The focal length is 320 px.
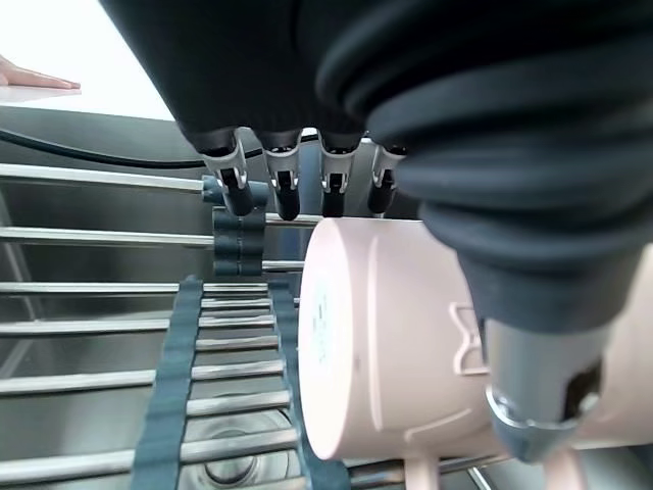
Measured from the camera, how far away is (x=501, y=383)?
0.227 feet

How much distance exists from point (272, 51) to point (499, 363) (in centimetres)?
7.9

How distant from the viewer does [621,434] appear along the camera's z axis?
0.089 meters

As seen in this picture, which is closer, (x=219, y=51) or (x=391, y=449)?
(x=219, y=51)

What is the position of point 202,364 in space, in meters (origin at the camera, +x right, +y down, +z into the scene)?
(-0.060, 0.046, 0.145)

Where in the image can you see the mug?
(389,336)

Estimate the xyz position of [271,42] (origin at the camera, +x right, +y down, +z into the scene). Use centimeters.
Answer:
(-1.2, -4.3, 6.1)

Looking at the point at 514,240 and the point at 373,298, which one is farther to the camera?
the point at 373,298

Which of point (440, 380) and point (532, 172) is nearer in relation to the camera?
point (532, 172)

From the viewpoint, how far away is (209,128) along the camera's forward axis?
3.43 inches

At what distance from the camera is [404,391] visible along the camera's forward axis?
0.250 feet

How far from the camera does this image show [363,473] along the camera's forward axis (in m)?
0.095

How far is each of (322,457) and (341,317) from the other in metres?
0.041

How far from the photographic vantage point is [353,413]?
0.256ft

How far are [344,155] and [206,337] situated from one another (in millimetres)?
97

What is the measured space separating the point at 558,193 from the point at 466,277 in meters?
0.023

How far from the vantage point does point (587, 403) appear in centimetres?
6.7

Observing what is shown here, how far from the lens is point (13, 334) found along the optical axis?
18.4 centimetres
